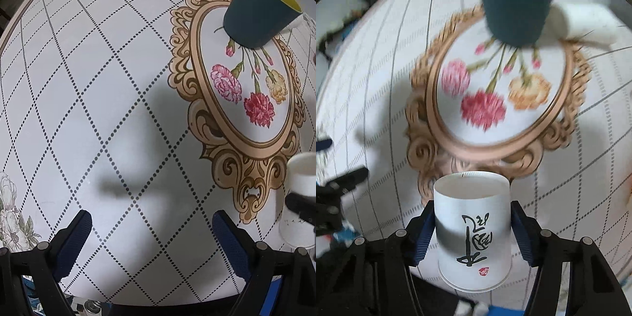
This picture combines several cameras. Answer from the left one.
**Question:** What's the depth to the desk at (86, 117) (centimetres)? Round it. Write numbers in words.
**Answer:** Twenty-three centimetres

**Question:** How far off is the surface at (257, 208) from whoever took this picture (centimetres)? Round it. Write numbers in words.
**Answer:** Twenty-five centimetres

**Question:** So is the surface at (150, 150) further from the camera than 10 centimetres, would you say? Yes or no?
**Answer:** Yes

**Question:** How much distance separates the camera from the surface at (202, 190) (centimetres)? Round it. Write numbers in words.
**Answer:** Twenty-four centimetres

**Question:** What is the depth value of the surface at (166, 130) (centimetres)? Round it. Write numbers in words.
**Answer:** Twenty-three centimetres

